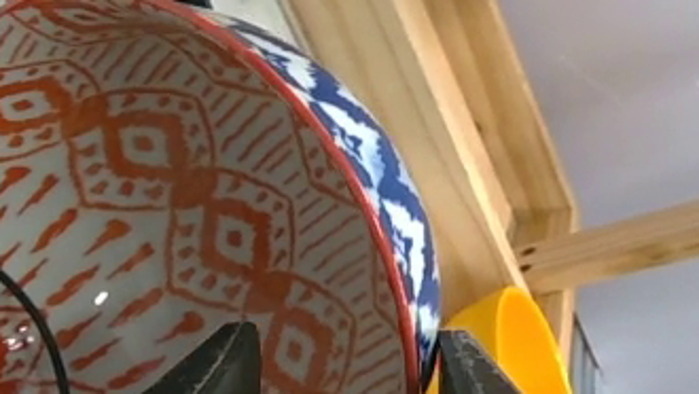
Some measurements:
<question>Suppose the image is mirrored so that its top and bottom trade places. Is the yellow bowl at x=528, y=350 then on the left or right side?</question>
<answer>right</answer>
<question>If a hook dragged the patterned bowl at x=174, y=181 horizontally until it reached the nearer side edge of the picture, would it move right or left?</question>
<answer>left</answer>
